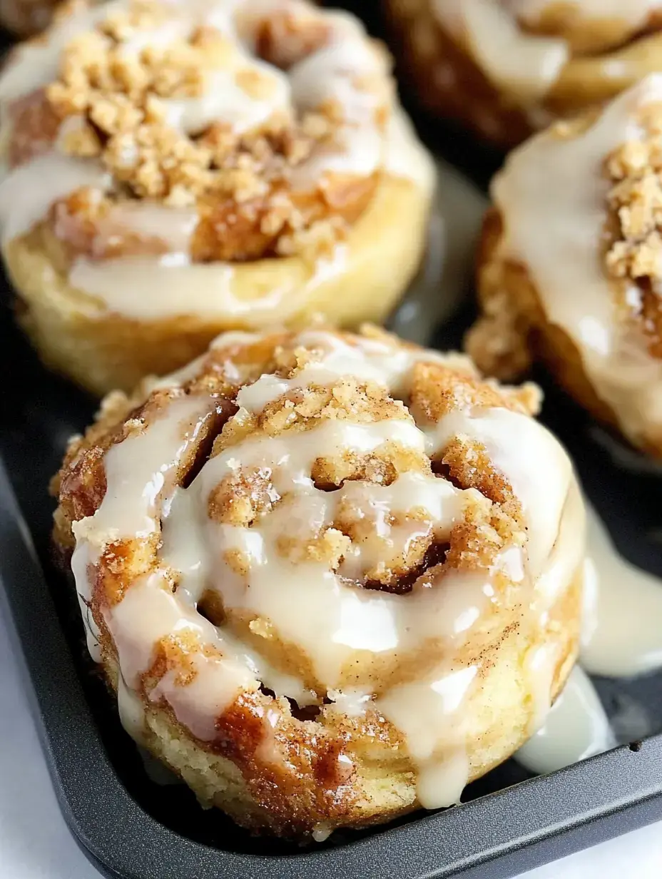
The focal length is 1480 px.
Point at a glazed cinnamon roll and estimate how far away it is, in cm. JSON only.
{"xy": [327, 571], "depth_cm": 22.9}
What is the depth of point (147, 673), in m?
0.229
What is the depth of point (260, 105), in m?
0.288
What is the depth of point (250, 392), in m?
0.249
